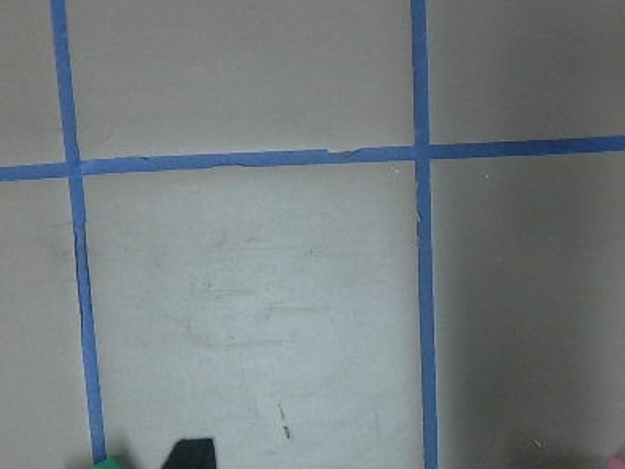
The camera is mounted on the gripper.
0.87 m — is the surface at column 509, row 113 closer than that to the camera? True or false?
true
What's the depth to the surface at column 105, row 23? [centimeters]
51.5 cm
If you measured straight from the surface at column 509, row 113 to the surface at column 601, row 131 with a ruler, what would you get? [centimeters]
6.2 cm
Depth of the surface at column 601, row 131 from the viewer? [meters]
0.478 m
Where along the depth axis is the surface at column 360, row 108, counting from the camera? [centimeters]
49.8 cm
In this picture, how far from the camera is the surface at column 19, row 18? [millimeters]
522 mm
